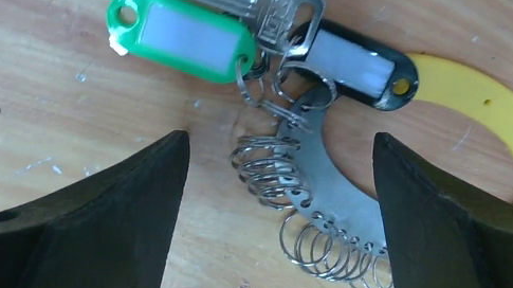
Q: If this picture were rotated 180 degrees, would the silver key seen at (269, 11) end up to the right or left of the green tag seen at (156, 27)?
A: Left
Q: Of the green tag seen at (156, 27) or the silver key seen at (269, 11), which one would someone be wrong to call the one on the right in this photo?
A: The green tag
